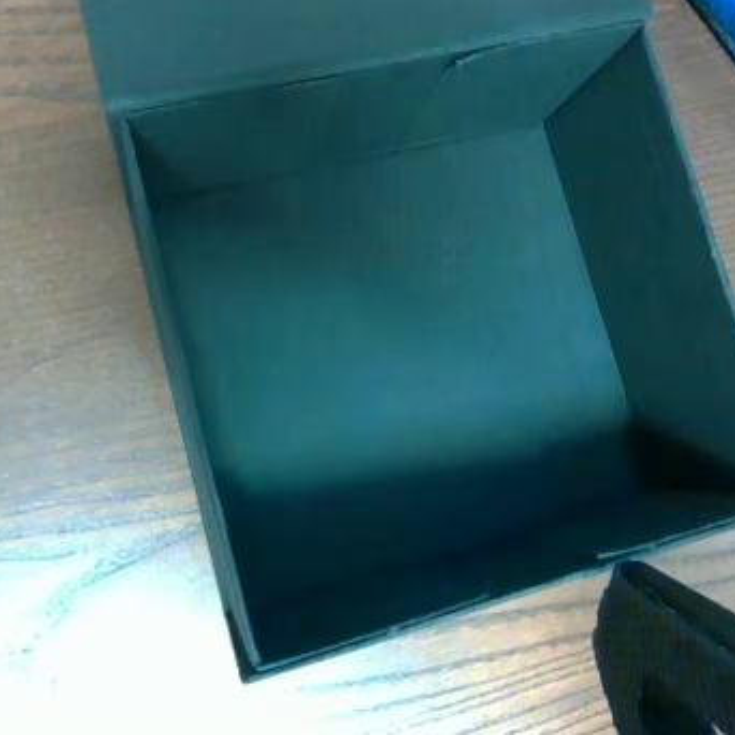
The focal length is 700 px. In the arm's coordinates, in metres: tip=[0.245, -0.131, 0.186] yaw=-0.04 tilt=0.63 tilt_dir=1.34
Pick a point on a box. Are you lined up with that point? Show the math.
Box: pixel (473, 402)
Where the gripper would land if lowered vertically: (201, 506)
Gap right in the image ≈ 0.117 m
Gap up in the image ≈ 0.045 m
Image right, in the arm's axes = (cos(yaw), sin(yaw)) = (cos(-0.04), sin(-0.04)) = (0.999, -0.040)
Image up, in the arm's axes = (-sin(yaw), cos(yaw)) = (0.040, 0.999)
Move = gap right × image right + gap up × image up = 0.117 × (0.999, -0.040) + 0.045 × (0.040, 0.999) = (0.119, 0.040) m
Goal = tip + move = (0.245, -0.131) + (0.119, 0.040) = (0.364, -0.091) m
Distance to move = √(0.119² + 0.040²) = 0.126 m
Lined up (within 0.02 m)? 0.126 ≥ 0.02, so no
